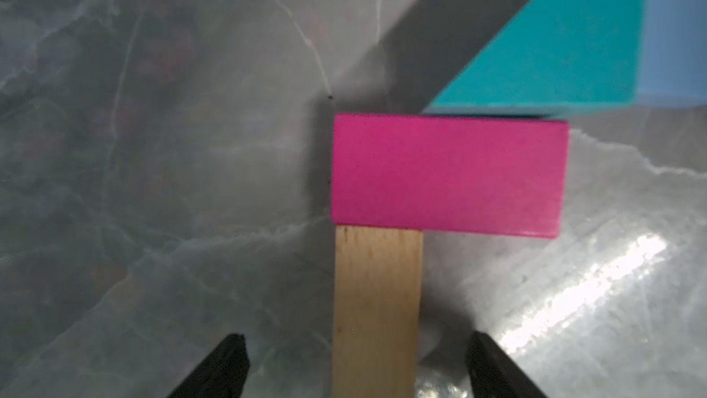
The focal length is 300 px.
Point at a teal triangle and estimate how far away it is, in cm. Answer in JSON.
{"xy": [556, 66], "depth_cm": 6.1}
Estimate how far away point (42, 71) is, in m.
0.106
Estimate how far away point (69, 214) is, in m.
0.109
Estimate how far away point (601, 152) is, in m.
0.088
